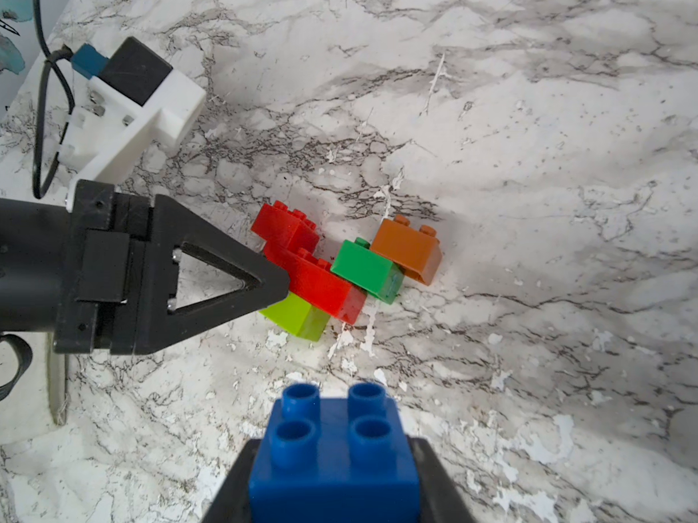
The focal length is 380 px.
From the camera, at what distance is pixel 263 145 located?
29.9cm

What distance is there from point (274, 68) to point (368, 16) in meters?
0.085

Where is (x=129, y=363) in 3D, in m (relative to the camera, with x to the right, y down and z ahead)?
(-0.167, 0.072, 0.285)

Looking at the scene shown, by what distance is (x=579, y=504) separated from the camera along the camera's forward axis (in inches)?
7.31

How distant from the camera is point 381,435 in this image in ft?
0.256

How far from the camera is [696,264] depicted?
195mm

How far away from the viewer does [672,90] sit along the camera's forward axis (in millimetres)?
218

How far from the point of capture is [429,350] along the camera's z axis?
222 millimetres

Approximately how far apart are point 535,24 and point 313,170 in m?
0.170

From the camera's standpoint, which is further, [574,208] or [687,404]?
[574,208]

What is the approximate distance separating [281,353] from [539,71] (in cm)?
23.2

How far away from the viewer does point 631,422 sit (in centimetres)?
18.7

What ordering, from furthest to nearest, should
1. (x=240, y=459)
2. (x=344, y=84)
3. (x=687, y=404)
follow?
(x=344, y=84)
(x=687, y=404)
(x=240, y=459)

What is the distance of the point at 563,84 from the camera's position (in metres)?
0.238

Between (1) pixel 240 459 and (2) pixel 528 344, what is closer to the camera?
(1) pixel 240 459

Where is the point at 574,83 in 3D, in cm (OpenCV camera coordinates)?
(13.4, -10.0, 23.6)

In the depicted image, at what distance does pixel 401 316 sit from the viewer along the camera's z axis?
23.1 centimetres

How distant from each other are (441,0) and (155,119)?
224 mm

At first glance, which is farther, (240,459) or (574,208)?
(574,208)

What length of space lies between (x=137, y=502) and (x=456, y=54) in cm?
35.6

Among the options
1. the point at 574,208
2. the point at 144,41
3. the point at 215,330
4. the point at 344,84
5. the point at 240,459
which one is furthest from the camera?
the point at 144,41

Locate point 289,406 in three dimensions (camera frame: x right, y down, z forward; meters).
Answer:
(-0.013, 0.029, 0.084)

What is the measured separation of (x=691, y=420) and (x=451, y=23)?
254 millimetres
